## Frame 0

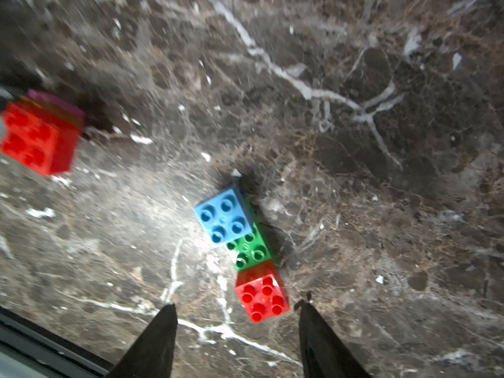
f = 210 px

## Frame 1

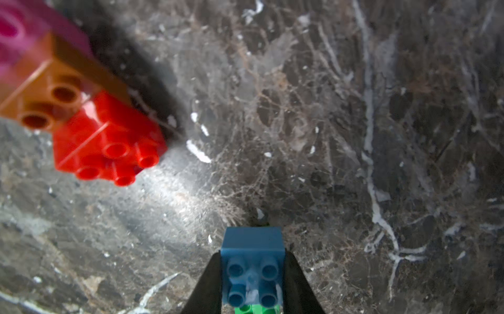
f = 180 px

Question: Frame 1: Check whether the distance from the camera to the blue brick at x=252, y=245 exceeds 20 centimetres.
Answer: No

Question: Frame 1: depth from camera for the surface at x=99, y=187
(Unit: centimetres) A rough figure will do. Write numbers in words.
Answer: Eleven centimetres

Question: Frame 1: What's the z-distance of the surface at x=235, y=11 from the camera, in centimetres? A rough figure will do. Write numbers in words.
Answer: Nine centimetres

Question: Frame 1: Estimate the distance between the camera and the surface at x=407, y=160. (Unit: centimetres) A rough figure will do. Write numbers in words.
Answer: Twelve centimetres

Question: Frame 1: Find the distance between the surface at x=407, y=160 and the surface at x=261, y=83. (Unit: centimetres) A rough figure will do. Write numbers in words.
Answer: Eleven centimetres

